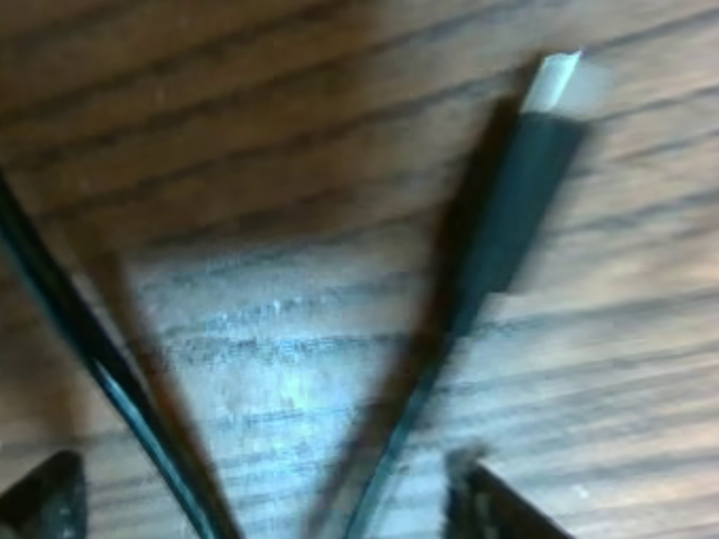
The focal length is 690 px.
Prompt: Let me know the depth of the spot at pixel (643, 416).
Response: approx. 4.4 in

Prompt: Let me know whether the spot at pixel (484, 268) is farther from the camera than 5 in.
Response: no

Prompt: depth of the spot at pixel (18, 406)
Response: approx. 3.7 in

Prompt: Tell me if the spot at pixel (196, 298) is nearer to the camera than 2.1 in.
Response: no

Prompt: Is distance camera to the spot at pixel (293, 315) smaller than 2 in?
Response: no

Prompt: In this picture, how far from the camera is the spot at pixel (524, 395)?
Response: approx. 4.2 in

Prompt: Need depth of the spot at pixel (104, 236) from the camera.
Response: approx. 3.3 in

